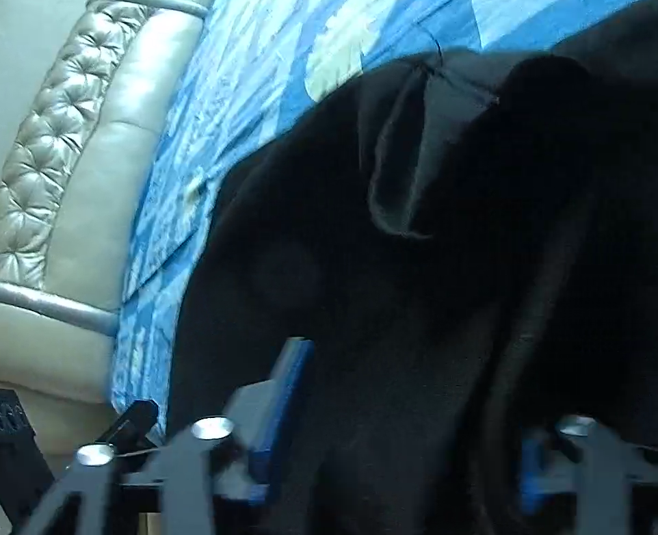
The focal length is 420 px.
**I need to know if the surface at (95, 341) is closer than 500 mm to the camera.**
no

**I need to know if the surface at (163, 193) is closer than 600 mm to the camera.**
no

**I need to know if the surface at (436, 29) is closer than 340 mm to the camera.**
yes

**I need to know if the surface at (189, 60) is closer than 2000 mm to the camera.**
yes

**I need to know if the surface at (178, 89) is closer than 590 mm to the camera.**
no

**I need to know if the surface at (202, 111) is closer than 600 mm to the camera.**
no

